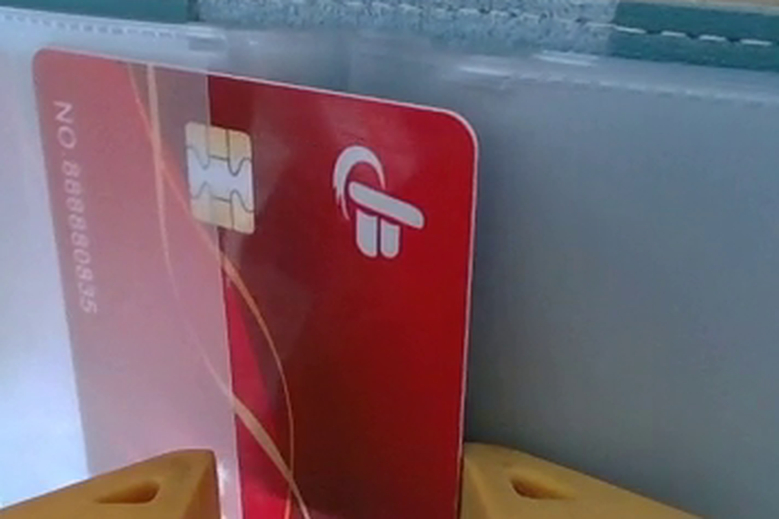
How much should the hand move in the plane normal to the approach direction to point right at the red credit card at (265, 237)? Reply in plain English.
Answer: The alignment correction needed for the red credit card at (265, 237) in the gripper's frame is 0.3 inches to the left and 1.1 inches up.
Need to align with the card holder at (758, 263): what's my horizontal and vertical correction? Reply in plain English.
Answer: Go 1.4 inches to the right and 1.3 inches up.
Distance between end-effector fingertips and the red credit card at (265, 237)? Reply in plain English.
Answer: It's 1.2 inches.
